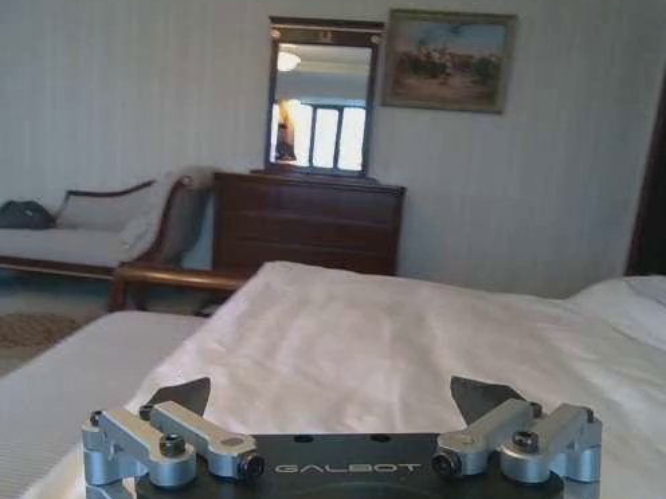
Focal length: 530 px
How far off is the point at (x=19, y=291) from whoever took this picture in metres? Reply in plain English.
Answer:
The point at (x=19, y=291) appears at a camera distance of 3.16 m.
Compute the norm of the vector from the point at (x=532, y=275) to the point at (x=317, y=171). In metres, please. Reply in plain English.
Answer:
Taking depth into account, the point at (x=532, y=275) and the point at (x=317, y=171) are 1.60 m apart.
In this image, is the point at (x=626, y=216) over 7 m away from the camera? Answer yes or no.
Answer:
No.
what depth is the point at (x=490, y=196) at
In metres, please. Reply in plain English.
Answer:
The camera's distance to the point at (x=490, y=196) comes out to 3.56 m.
So how far away from us is the point at (x=532, y=275) in this picture in metres? Reply in plain English.
Answer:
The point at (x=532, y=275) appears at a camera distance of 3.62 m.
